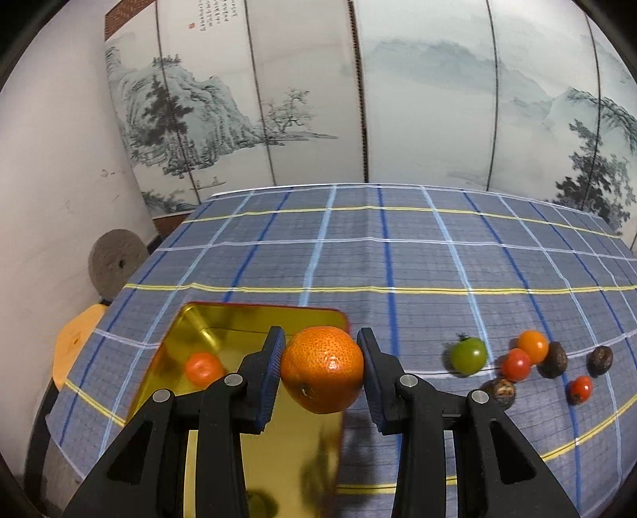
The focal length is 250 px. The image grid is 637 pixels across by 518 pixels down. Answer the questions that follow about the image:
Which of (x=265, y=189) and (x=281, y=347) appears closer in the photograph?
(x=281, y=347)

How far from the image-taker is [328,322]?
22.1cm

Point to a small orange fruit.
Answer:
(204, 367)

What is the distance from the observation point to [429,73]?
58.0 cm

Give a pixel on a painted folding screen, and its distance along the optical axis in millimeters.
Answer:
(319,99), 789 millimeters

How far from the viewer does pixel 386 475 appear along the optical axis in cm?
13.0

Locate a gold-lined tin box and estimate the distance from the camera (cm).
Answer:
(223, 319), 24.8 cm

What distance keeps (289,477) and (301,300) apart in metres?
0.199

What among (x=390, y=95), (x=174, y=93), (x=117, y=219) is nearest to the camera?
(x=390, y=95)

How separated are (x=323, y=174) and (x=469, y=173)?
593 millimetres

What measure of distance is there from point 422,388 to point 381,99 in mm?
868

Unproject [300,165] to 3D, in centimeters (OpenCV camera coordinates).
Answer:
(-8.0, -41.2, 102.2)

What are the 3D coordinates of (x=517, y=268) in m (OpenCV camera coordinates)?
(0.307, 0.011, 0.286)

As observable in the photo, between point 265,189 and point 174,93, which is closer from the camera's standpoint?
point 265,189

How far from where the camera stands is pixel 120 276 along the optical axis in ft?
3.817

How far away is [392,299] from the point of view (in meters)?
0.279

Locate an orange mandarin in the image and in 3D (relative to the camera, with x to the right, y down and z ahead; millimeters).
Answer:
(322, 369), at (1, 42, 87)

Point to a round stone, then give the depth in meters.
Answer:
[116, 261], 1.140 meters

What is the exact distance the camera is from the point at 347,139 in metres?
0.836

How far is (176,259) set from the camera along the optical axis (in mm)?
406

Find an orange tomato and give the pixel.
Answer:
[533, 345]

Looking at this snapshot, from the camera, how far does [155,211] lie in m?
1.434

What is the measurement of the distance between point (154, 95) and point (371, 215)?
53.84 inches
